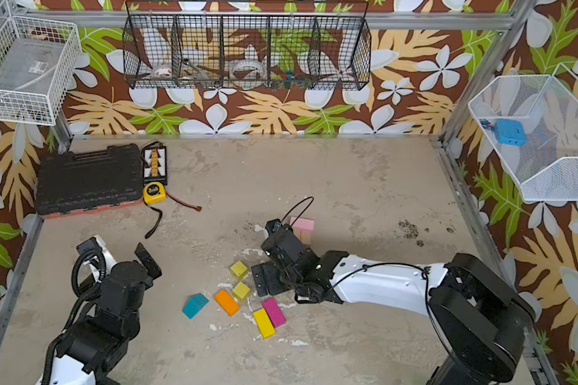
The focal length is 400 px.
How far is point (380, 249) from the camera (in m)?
0.988
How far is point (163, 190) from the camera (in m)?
1.071
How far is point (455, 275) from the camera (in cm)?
51.3
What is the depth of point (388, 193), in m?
1.103
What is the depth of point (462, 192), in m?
1.155
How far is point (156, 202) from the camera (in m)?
1.070
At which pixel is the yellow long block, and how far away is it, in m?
(264, 323), 0.866 m
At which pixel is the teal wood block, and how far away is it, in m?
(196, 303), 0.881 m
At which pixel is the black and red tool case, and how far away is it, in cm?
(67, 181), 106.5 cm
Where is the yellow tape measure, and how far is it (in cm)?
(154, 192), 106.6 cm
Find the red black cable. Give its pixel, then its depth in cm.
(198, 207), 106.6 cm
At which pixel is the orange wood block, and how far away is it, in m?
(221, 296), 0.902 m
